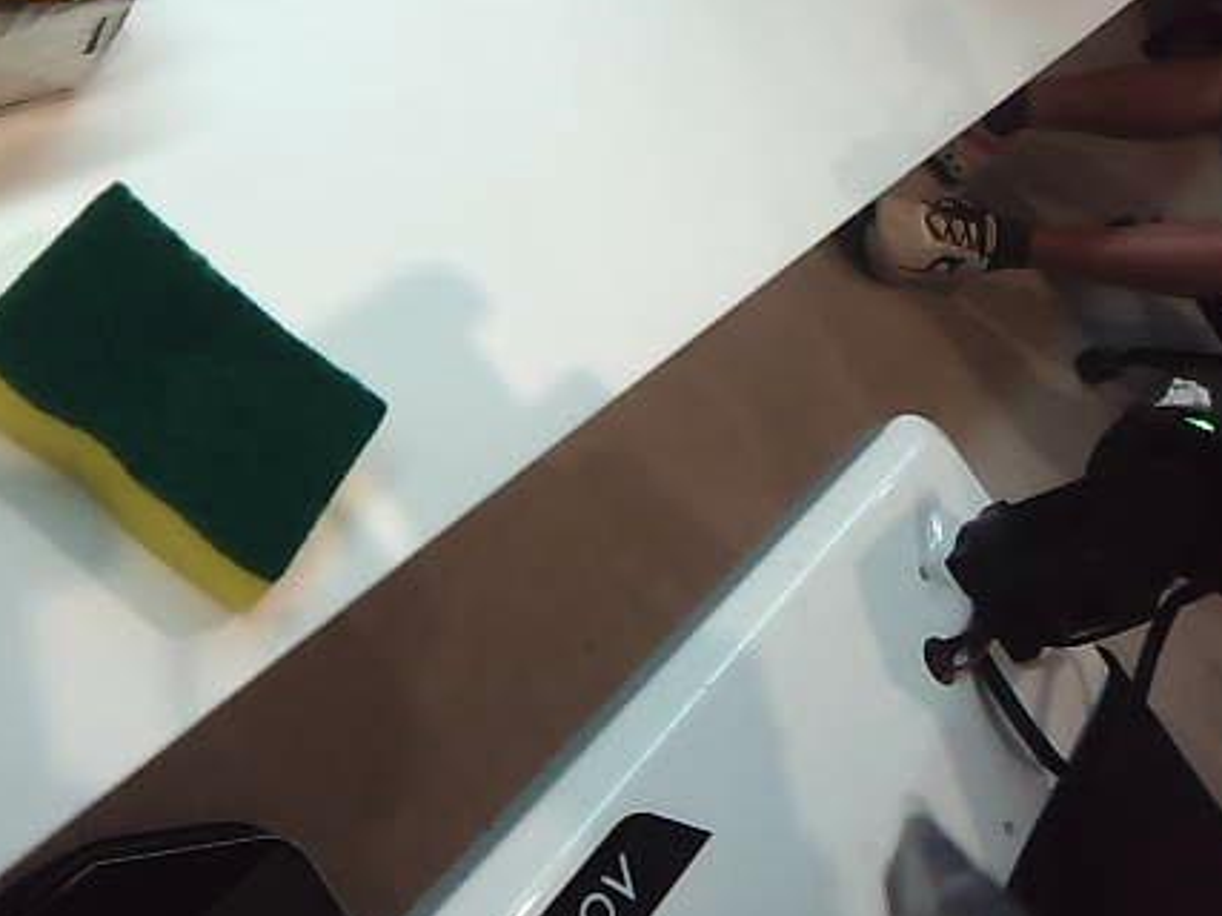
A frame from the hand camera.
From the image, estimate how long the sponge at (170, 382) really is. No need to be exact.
about 10 centimeters
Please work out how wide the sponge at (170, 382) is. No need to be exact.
about 7 centimeters
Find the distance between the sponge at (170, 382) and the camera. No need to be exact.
about 35 centimeters
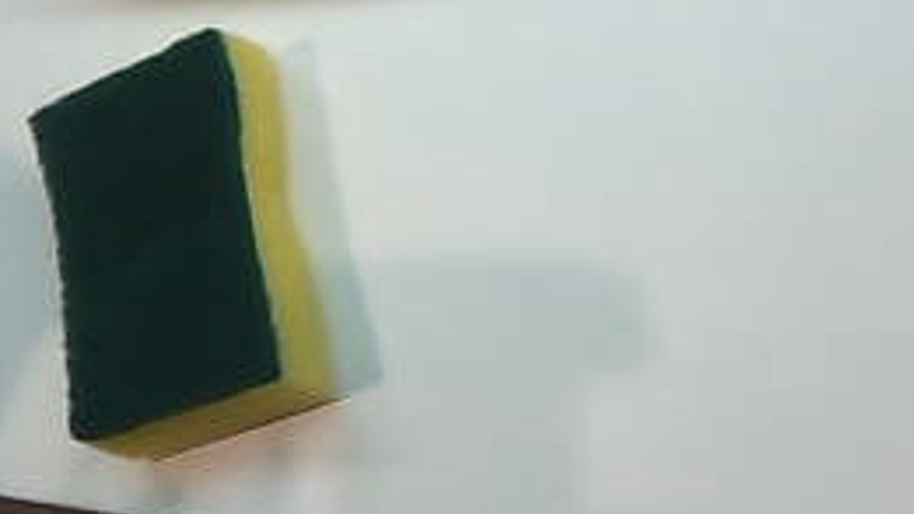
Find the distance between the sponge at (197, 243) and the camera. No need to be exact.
about 43 centimeters
